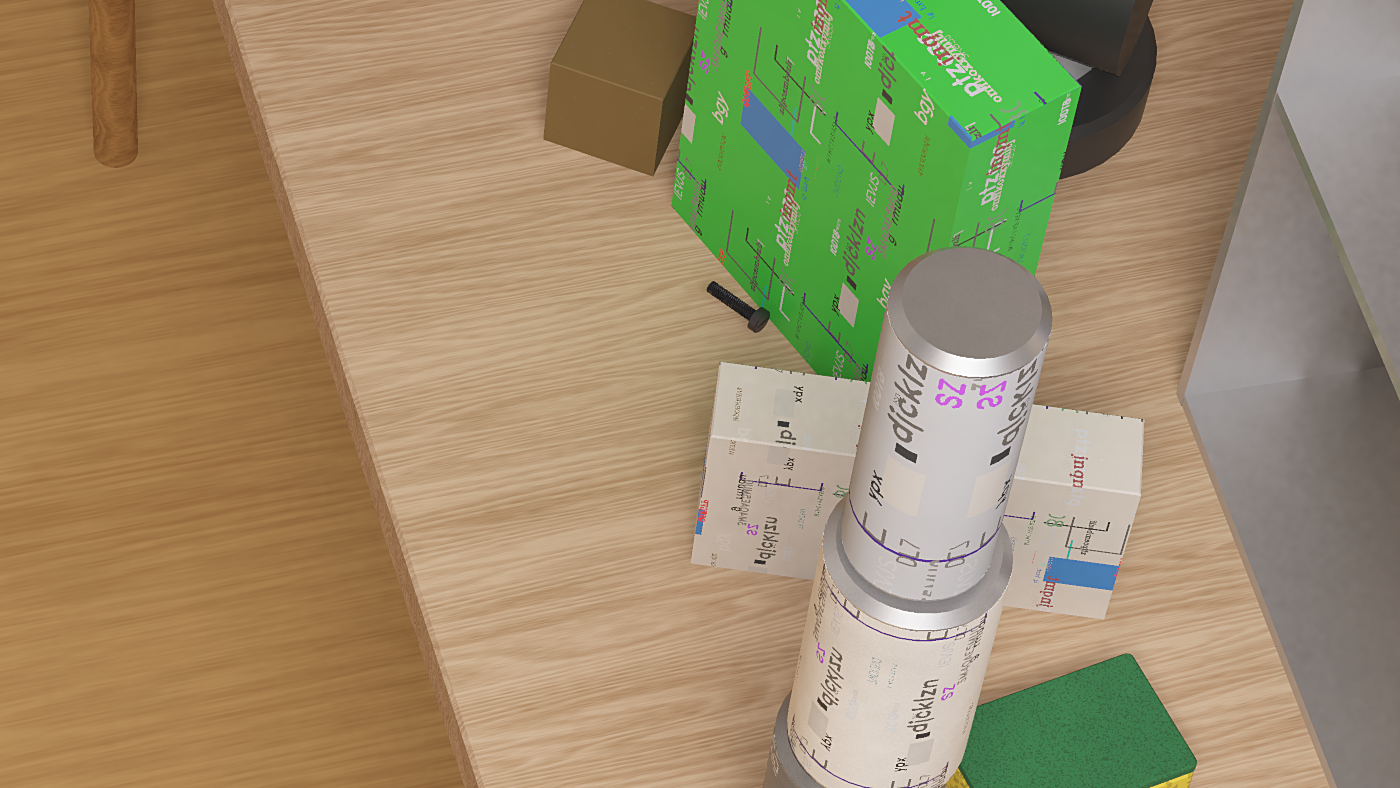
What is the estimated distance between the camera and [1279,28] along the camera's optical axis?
6.551 feet

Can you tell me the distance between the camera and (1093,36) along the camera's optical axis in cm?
184.7

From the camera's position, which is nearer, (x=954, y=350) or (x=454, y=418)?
(x=954, y=350)

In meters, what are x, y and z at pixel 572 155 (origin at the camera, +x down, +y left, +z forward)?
(-0.108, 0.057, 1.910)

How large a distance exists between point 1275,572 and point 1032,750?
158 mm

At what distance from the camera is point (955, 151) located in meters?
1.661

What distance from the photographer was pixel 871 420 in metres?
1.385

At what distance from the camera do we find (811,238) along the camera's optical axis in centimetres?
179.6

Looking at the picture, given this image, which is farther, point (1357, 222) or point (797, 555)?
point (797, 555)

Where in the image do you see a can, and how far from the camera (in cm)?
[889,674], 146.0 cm

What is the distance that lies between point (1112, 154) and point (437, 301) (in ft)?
1.052

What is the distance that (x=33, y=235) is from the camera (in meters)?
2.655

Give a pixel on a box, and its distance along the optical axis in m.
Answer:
(864, 152), 1.723 m

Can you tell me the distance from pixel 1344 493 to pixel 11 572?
37.94 inches

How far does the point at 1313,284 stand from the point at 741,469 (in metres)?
0.269

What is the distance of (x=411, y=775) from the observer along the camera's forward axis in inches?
96.16

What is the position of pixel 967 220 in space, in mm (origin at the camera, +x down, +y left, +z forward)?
(-69, -107, 1692)

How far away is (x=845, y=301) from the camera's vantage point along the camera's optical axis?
5.887ft

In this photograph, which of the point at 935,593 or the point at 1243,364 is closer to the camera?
the point at 935,593
